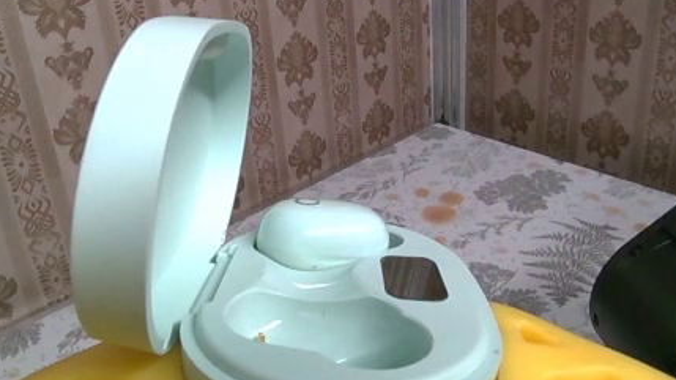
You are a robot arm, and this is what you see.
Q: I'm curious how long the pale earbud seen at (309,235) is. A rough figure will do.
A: Approximately 2 cm.
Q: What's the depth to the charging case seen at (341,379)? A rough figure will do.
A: Approximately 6 cm.
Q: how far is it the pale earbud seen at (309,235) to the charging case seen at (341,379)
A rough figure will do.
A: Approximately 3 cm.
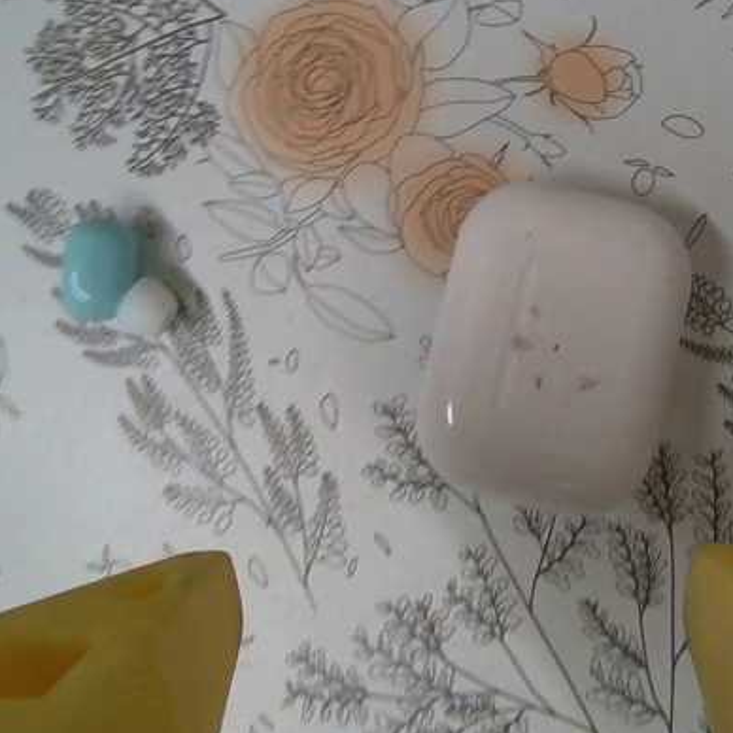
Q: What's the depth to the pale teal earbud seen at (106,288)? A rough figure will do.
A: Approximately 15 cm.
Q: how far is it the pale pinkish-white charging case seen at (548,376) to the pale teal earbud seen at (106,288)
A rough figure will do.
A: Approximately 9 cm.
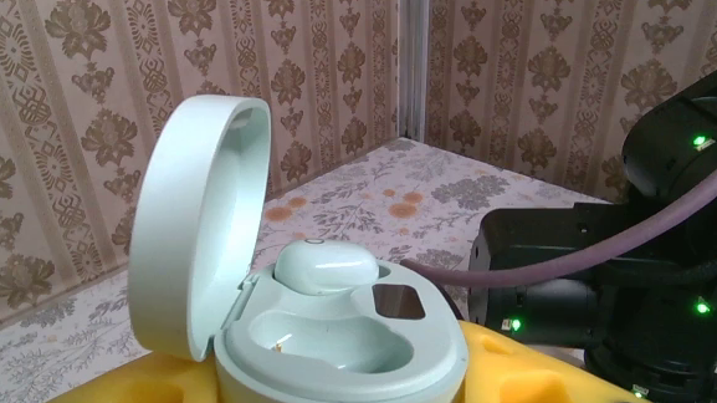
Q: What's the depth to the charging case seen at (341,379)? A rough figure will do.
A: Approximately 6 cm.
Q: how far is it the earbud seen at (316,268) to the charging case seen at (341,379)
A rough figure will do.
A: Approximately 3 cm.
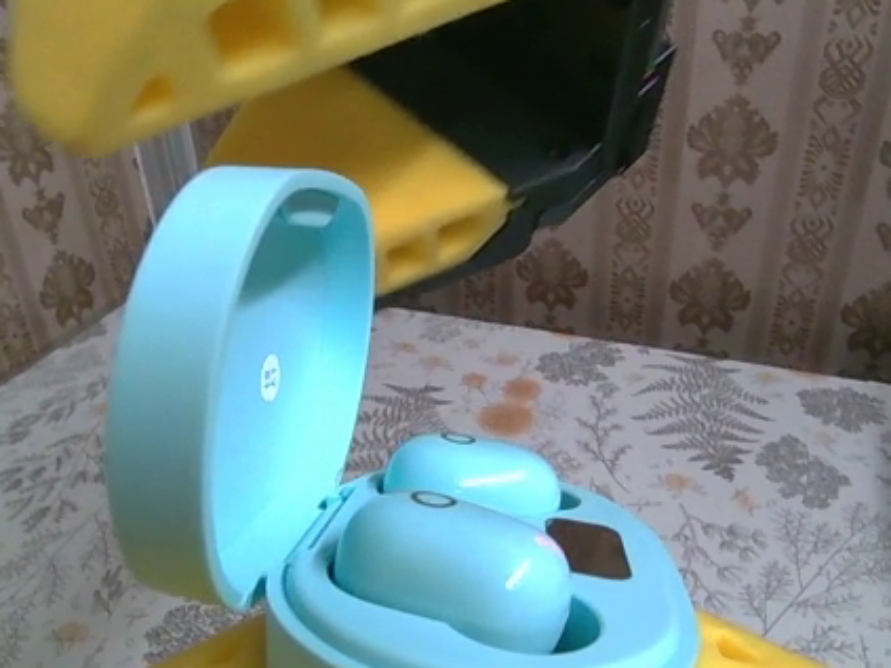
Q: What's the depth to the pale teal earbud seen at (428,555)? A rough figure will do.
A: Approximately 7 cm.
